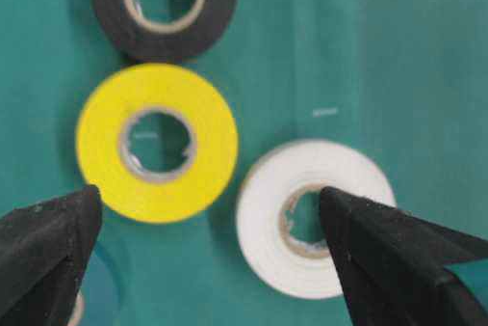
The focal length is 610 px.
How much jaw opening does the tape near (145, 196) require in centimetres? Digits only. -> 7.6
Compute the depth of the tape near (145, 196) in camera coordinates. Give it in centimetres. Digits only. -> 29.5
